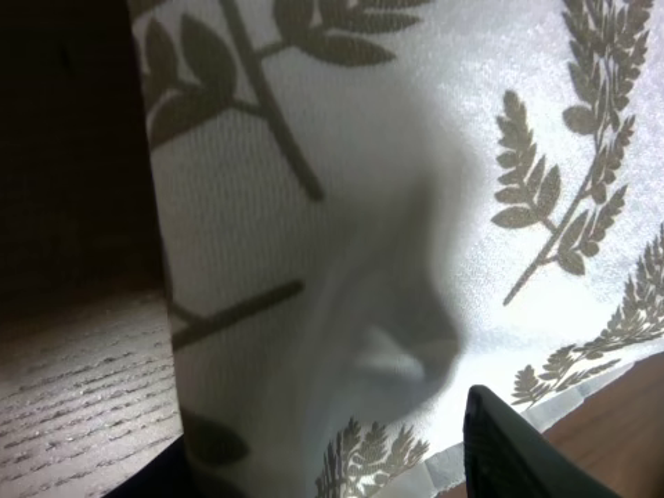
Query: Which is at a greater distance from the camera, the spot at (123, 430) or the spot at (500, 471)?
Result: The spot at (123, 430) is farther.
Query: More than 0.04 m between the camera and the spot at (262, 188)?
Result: yes
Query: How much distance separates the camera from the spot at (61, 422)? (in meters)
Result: Close to 0.117 m.
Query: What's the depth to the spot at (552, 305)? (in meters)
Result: That's 0.137 m.
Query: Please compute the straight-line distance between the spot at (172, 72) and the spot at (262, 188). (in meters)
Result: Estimated: 0.025 m.
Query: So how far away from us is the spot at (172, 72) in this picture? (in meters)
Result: About 0.079 m from the camera.
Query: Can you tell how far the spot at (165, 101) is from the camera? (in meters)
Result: I'd estimate 0.079 m.
